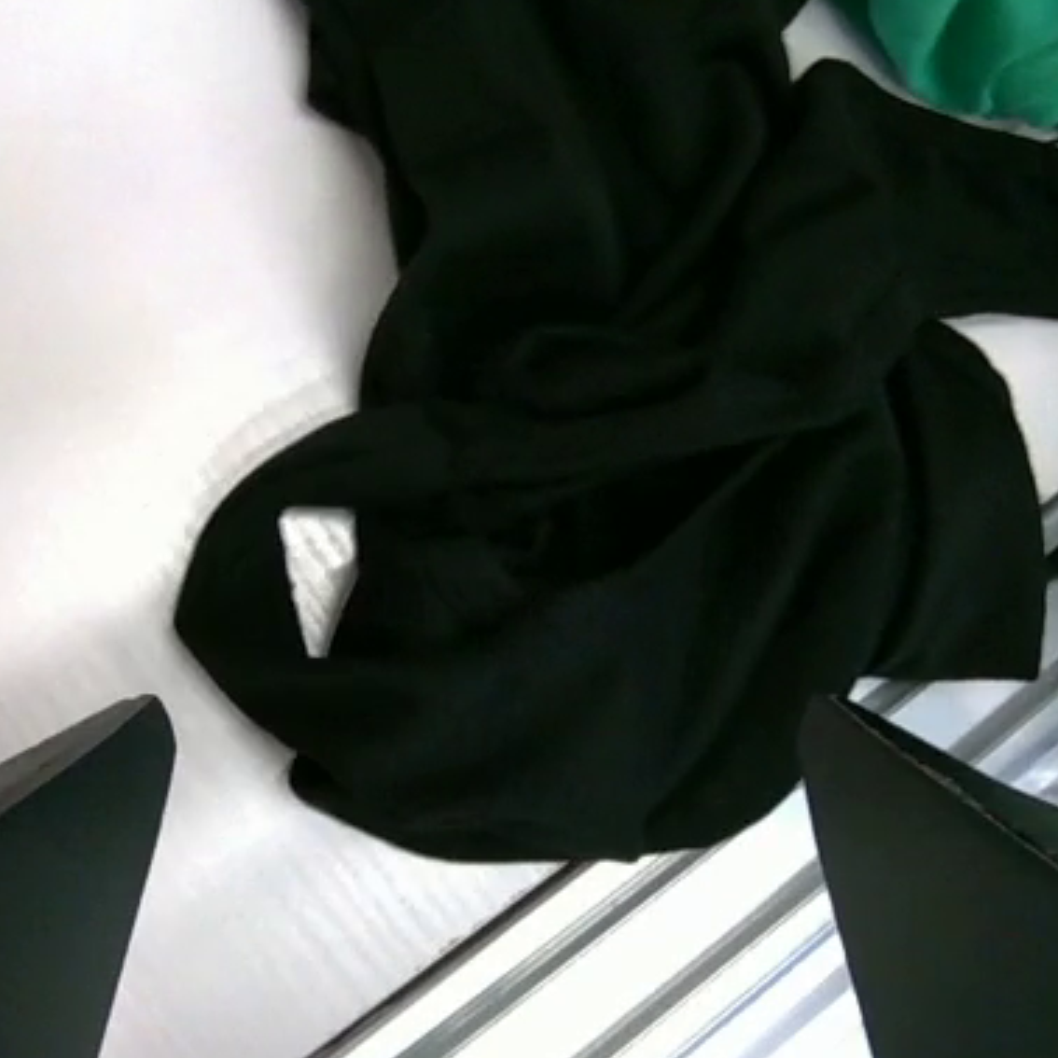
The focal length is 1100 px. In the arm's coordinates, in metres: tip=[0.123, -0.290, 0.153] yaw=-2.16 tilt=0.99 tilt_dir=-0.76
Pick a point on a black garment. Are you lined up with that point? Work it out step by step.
Black garment: at (675, 468)
Where the gripper would land if lowered straight down: (370, 707)
Gap right in the image: about 0.077 m
Gap up in the image: about 0.060 m
Image right, in the arm's axes = (cos(yaw), sin(yaw)) = (cos(-2.16), sin(-2.16)) = (-0.556, -0.831)
Image up, in the arm's axes = (-sin(yaw), cos(yaw)) = (0.831, -0.556)
Move = gap right * image right + gap up * image up = 0.077 * (-0.556, -0.831) + 0.060 * (0.831, -0.556) = (0.007, -0.097) m
New position = tip + move = (0.123, -0.290) + (0.007, -0.097) = (0.130, -0.387) m
Length of the move = sqrt(0.007^2 + (-0.097)^2) = 0.097 m
Lined up (within 0.02 m)? 0.097 >= 0.02, so no
